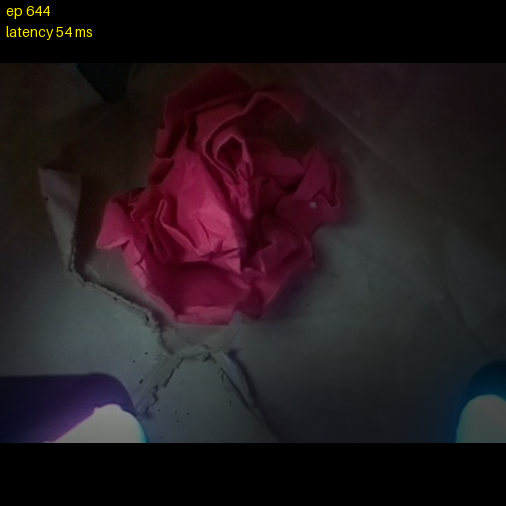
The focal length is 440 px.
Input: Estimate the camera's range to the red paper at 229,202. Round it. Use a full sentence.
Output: Seen from the camera, the red paper at 229,202 lies at a depth of 10 centimeters.
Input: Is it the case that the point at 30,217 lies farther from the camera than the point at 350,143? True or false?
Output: true
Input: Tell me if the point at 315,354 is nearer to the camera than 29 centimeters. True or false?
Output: true
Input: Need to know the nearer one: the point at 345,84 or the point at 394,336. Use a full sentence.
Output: In the comparison between the point at 345,84 and the point at 394,336, the closer to the camera is the point at 345,84.
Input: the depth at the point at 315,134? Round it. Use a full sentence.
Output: Looking through the camera, the point at 315,134 is about 12 centimeters away.
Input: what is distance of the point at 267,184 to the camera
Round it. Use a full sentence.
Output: The distance from the camera to the point at 267,184 is 12 centimeters.
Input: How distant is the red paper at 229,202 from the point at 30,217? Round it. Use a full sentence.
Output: The real-world distance between the point at 30,217 and the red paper at 229,202 is approximately 8 centimeters.
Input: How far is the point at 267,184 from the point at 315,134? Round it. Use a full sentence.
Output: The actual distance between the point at 267,184 and the point at 315,134 is close to 2 centimeters.
